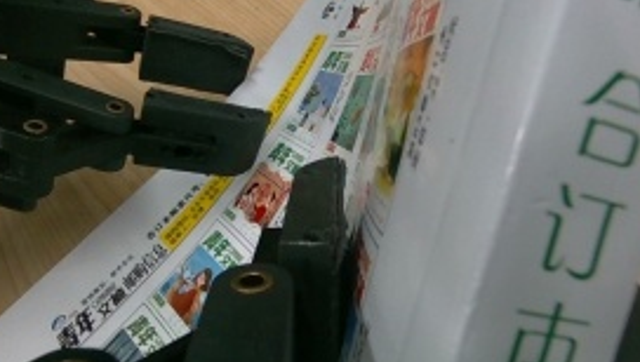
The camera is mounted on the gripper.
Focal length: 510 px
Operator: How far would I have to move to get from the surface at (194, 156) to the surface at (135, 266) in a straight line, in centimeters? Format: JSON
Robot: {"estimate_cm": 6.5}
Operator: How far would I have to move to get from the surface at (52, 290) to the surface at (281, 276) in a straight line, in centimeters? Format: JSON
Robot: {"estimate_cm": 16.9}
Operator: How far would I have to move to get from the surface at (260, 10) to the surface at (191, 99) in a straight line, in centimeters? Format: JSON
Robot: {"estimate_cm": 12.2}
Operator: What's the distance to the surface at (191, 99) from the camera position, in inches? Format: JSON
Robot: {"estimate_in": 6.2}
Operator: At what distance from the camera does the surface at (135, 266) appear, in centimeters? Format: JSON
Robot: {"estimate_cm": 20.3}
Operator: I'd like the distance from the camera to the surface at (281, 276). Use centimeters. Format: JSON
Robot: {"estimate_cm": 7.7}
